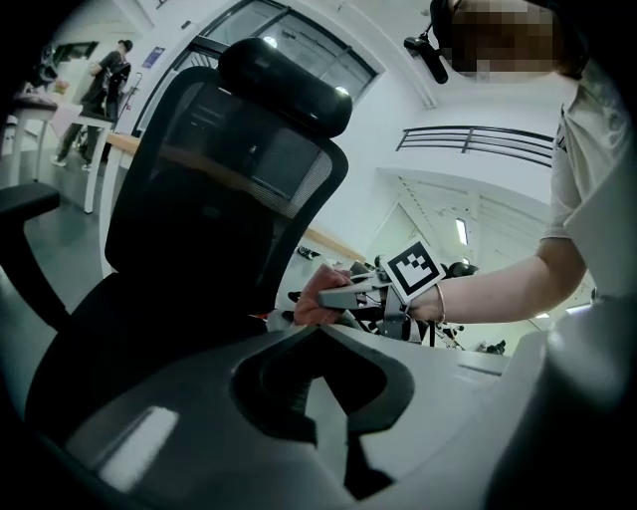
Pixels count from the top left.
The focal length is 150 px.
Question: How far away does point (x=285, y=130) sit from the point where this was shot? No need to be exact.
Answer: 1 foot

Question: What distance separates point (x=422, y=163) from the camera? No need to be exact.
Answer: 7 feet

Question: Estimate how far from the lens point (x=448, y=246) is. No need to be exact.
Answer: 15 feet

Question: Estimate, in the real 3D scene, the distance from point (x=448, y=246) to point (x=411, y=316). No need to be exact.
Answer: 21 feet

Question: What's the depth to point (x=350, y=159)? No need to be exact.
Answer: 9 feet

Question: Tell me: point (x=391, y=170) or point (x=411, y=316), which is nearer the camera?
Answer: Point (x=411, y=316)

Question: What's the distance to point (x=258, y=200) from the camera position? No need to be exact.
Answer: 1 foot

